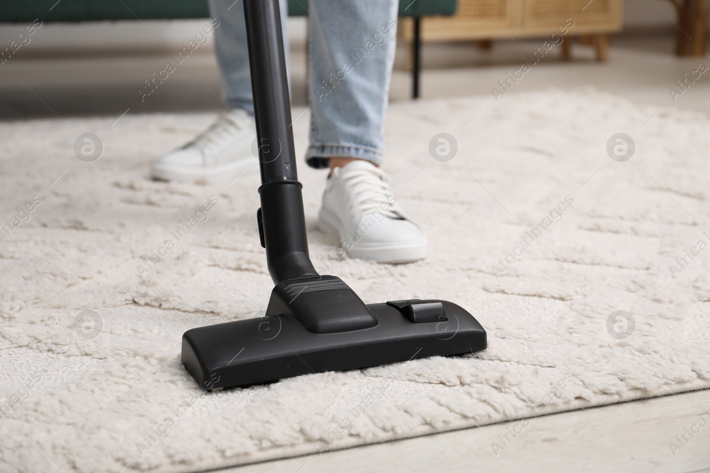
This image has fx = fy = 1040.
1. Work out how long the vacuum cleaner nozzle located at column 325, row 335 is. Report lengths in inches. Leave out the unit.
9.8
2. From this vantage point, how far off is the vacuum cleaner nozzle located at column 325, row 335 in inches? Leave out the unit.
34.5
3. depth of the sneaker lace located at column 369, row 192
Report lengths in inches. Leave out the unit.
45.6
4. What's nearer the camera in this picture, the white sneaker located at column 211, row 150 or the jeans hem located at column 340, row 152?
jeans hem
